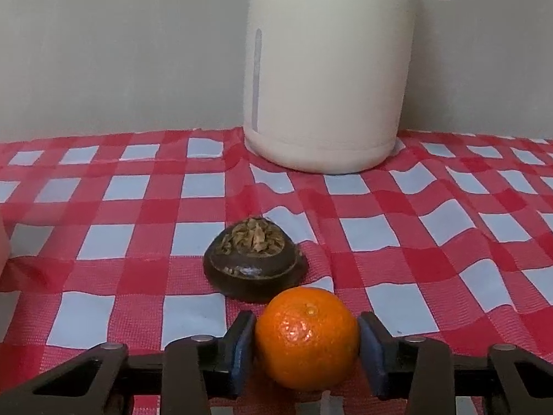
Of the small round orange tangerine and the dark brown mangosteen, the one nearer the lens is the small round orange tangerine.
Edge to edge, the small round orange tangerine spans 33 mm.
